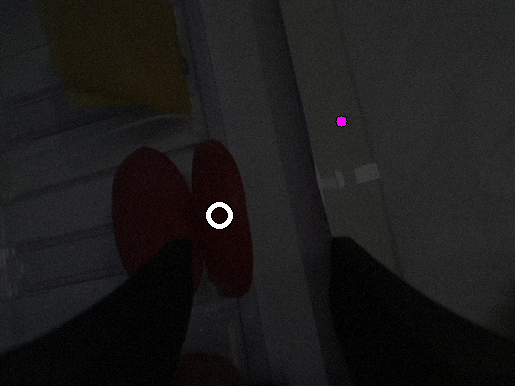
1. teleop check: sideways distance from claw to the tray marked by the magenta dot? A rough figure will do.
0.05 meters right
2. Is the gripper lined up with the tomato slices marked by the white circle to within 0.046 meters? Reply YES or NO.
YES
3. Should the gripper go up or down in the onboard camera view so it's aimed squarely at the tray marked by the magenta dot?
up
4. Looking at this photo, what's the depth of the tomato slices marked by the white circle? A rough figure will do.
0.18 meters
